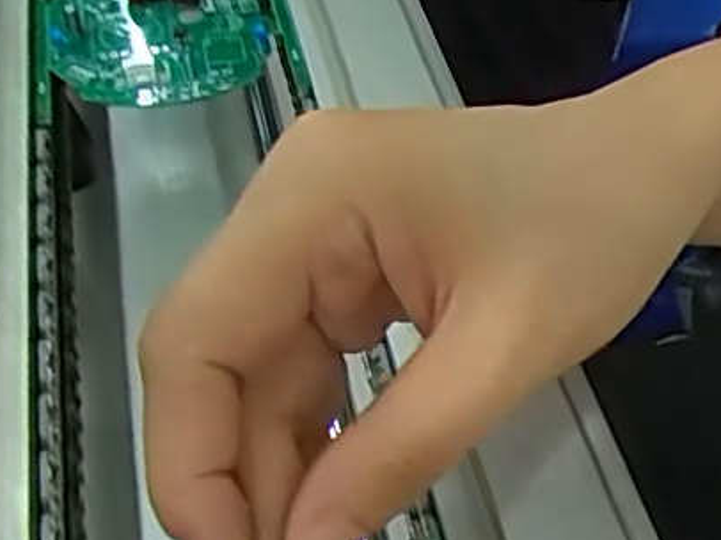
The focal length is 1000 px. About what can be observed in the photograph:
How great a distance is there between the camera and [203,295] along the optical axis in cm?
17.0

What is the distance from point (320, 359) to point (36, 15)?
0.821 feet

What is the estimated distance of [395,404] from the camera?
181 millimetres

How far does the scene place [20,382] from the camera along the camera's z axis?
0.903ft

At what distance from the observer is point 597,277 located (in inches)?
7.63

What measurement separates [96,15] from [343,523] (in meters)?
0.271

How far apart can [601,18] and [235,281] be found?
645 mm

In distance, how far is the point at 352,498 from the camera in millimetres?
176

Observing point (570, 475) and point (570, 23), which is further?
point (570, 23)

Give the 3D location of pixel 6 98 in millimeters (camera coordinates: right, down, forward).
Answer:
(-118, -57, 346)

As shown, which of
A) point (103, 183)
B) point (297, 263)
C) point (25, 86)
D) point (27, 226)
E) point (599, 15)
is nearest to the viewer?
point (297, 263)

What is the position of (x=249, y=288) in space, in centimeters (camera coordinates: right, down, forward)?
(-1.9, 0.3, 17.2)

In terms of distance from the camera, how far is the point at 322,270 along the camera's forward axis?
177 mm

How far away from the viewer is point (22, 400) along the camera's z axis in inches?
10.72

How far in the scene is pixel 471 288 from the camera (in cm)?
18.1

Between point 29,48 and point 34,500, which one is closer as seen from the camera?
point 34,500

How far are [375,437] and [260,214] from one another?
0.045 m

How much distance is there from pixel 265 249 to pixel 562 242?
56 millimetres

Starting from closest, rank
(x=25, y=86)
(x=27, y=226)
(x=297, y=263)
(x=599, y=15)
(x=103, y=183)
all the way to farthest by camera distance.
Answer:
1. (x=297, y=263)
2. (x=27, y=226)
3. (x=25, y=86)
4. (x=103, y=183)
5. (x=599, y=15)

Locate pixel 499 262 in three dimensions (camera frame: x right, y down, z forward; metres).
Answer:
(0.025, -0.001, 0.181)

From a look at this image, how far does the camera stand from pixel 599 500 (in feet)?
0.781

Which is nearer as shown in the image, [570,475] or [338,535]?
[338,535]

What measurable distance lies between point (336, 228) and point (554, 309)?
4.5cm
